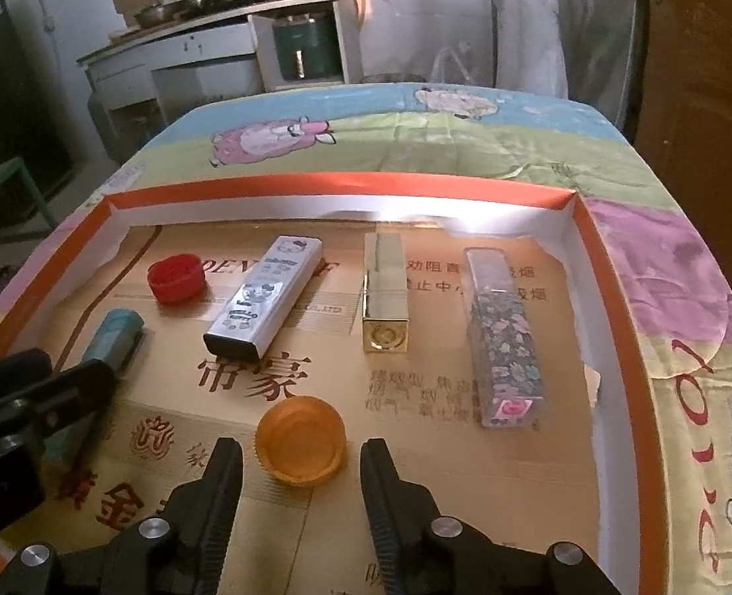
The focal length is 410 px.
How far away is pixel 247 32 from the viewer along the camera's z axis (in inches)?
49.50

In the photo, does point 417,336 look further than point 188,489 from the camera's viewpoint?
Yes

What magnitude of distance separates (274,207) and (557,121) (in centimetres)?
31.6

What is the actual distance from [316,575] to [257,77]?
6.231 feet

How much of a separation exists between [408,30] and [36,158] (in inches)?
88.75

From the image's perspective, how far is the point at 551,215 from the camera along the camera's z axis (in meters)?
0.203

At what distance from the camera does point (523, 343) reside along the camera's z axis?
5.51 inches

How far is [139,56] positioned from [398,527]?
188.5 cm

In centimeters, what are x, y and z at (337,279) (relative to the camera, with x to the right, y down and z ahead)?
(-1.3, -0.8, 19.6)

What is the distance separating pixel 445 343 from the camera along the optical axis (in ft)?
0.544

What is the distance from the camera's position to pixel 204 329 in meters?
0.177

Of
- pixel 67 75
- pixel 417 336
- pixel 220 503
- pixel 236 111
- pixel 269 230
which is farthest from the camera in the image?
pixel 67 75

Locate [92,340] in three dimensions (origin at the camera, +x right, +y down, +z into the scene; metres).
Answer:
(-0.128, 0.018, 0.161)

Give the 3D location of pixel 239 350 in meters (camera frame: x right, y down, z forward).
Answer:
(-0.049, 0.020, 0.155)

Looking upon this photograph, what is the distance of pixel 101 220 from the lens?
0.767ft

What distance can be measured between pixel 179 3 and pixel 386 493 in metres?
1.852

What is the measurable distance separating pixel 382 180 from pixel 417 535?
0.178m

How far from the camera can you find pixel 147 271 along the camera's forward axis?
218 millimetres

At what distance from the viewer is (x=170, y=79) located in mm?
1491

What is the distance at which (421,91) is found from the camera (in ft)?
1.382

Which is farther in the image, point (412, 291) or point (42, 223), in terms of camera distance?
point (42, 223)

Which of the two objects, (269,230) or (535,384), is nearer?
(535,384)

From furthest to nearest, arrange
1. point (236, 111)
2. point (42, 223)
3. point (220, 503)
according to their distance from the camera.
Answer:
1. point (42, 223)
2. point (236, 111)
3. point (220, 503)
